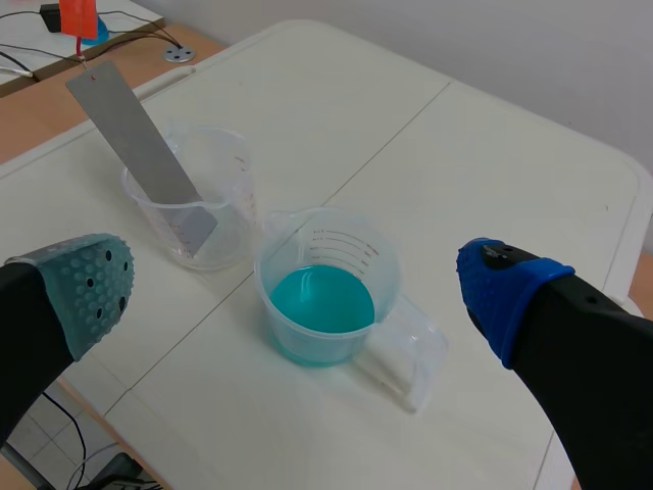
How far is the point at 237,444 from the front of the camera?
26.5 cm

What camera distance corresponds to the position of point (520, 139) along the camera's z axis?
1.593 ft

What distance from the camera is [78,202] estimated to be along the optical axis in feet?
1.210

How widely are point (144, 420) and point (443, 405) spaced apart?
211 mm

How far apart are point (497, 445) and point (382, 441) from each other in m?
0.083

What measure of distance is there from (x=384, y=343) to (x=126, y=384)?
0.188m

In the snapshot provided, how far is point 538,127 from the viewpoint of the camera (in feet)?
1.649

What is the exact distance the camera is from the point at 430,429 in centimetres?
28.2

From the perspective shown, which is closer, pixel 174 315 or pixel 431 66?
pixel 174 315

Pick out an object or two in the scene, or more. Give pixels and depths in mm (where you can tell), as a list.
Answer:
- plate [133,138]: 287 mm
- blue beaker [322,291]

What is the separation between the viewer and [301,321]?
301 mm

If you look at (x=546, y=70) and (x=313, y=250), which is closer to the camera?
(x=313, y=250)

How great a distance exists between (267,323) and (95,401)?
0.425 ft

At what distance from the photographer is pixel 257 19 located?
85.0 cm

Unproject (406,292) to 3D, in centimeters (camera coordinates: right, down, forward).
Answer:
(6.4, 4.3, 34.8)

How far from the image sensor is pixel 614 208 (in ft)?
1.413

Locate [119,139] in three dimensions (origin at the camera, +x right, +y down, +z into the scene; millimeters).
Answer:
(-150, -73, 280)

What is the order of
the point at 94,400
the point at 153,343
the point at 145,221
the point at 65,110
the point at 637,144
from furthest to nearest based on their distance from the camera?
1. the point at 65,110
2. the point at 637,144
3. the point at 145,221
4. the point at 153,343
5. the point at 94,400
